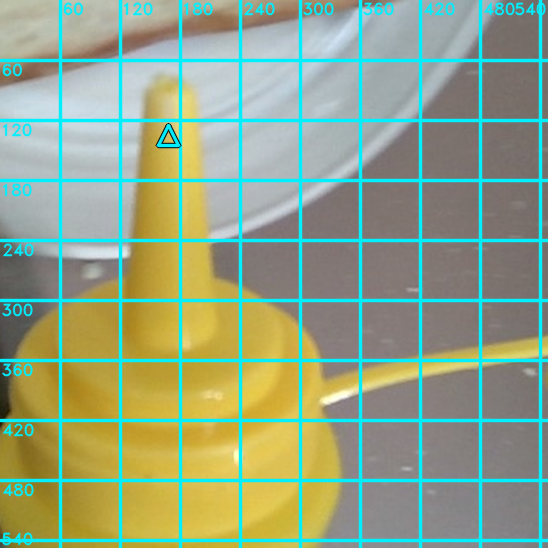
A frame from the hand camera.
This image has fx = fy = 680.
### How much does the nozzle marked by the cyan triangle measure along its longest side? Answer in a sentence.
Taking its longest dimension, the nozzle marked by the cyan triangle measures about 1.2 inches.

